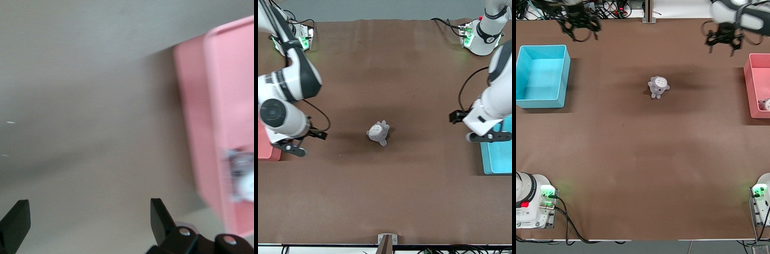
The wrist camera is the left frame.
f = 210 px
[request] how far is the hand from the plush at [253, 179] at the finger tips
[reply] roughly 31.8 cm
